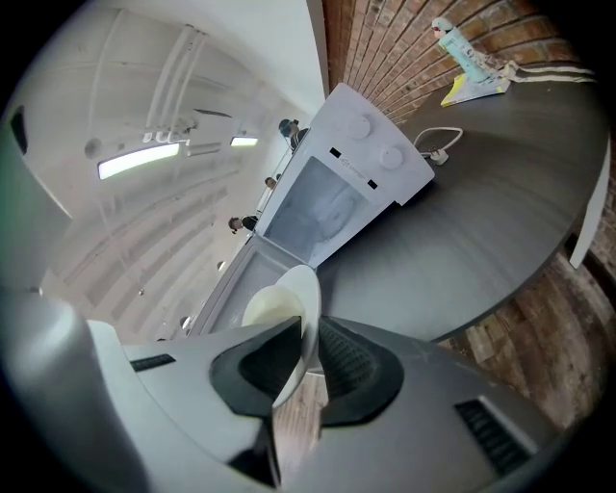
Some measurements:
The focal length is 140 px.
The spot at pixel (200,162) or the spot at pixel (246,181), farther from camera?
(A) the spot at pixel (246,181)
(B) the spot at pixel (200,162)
A
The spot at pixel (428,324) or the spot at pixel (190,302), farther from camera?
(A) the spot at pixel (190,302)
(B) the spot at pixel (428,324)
A
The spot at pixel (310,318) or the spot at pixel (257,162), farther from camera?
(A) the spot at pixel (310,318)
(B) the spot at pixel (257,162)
B
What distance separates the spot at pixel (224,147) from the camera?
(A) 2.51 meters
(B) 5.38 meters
A
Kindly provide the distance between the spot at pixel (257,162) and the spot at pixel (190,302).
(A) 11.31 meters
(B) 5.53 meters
B
